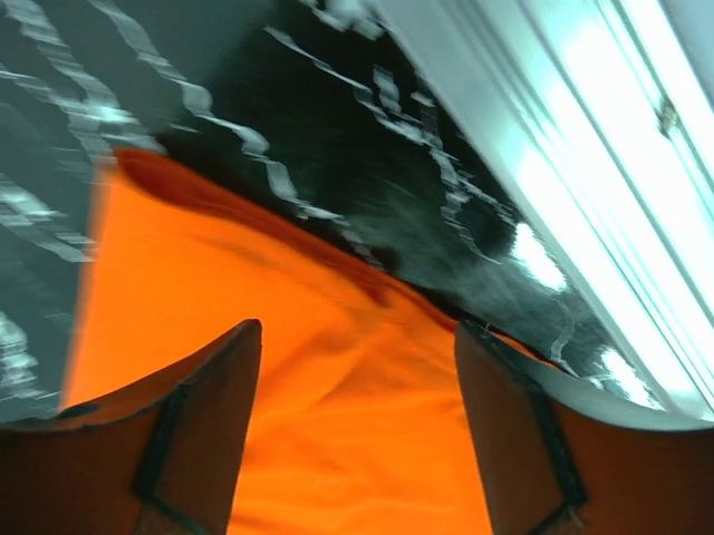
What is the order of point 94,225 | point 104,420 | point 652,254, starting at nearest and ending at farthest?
point 104,420, point 652,254, point 94,225

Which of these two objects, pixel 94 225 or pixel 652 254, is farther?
pixel 94 225

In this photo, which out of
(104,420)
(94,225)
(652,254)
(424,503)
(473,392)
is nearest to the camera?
(104,420)

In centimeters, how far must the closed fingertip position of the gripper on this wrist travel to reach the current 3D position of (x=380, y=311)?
3.3

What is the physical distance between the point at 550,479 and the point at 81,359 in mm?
242

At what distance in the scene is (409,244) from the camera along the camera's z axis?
0.542ft

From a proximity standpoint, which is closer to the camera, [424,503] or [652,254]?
[652,254]

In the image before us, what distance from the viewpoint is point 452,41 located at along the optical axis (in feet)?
0.42

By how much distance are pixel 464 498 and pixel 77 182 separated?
24.6 centimetres

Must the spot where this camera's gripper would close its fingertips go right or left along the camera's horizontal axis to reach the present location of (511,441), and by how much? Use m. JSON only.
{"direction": "right", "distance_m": 0.035}

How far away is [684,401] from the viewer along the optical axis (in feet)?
0.59

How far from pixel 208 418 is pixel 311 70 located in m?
0.11

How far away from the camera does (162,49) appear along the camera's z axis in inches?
5.67

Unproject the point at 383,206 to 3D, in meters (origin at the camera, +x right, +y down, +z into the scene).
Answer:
(0.008, -0.024, 0.159)

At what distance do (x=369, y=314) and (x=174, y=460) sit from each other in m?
0.11

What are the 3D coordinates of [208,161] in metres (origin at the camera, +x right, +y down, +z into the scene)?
(-0.057, -0.041, 0.162)

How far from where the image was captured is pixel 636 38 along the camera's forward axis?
12.0 cm

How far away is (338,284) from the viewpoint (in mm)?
177

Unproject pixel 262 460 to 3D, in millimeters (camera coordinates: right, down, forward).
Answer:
(-57, 109, 252)

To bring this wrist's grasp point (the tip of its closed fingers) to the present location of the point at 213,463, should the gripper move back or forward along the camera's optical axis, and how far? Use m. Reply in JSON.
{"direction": "back", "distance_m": 0.047}

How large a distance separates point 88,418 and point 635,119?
15.6 cm

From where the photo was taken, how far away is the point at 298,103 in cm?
14.5

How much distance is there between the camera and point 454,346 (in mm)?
161

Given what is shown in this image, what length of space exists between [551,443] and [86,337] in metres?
0.23

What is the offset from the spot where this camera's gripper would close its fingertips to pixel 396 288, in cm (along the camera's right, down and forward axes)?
(1.6, -1.3, 2.7)

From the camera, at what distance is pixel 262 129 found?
0.15 metres
